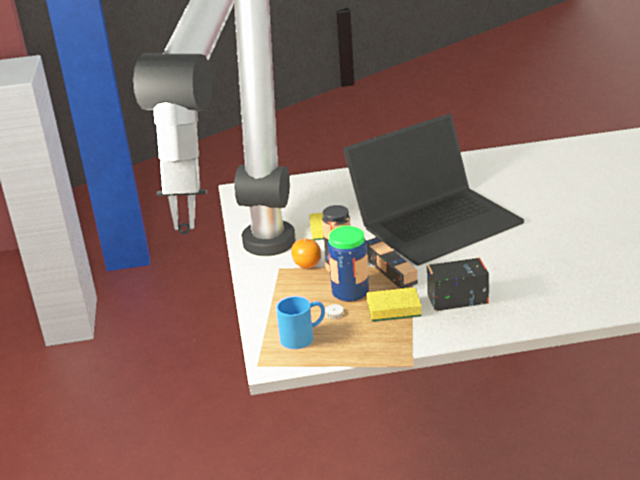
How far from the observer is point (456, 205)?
2.326 m

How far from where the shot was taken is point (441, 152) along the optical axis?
7.746 ft

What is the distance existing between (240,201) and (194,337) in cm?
125.7

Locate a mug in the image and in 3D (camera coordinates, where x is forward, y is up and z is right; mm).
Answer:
(297, 321), at (1843, -162, -45)

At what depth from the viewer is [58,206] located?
3059 mm

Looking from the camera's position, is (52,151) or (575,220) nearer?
(575,220)

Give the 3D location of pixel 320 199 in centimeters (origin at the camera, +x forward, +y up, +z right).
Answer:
(243.3, 10.7, 0.1)

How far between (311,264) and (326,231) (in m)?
0.101

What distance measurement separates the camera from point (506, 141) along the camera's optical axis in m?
4.528

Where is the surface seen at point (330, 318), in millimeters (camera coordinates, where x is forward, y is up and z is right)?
(1960, -166, 22)

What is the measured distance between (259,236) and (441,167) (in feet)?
1.682

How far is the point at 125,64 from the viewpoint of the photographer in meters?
4.377

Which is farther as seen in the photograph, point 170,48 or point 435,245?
point 435,245

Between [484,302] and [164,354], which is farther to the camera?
[164,354]

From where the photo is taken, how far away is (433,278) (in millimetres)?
1927

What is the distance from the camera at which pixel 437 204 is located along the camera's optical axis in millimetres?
2336

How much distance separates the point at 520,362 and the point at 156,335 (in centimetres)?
128.2

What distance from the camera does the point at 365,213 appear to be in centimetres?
226.8
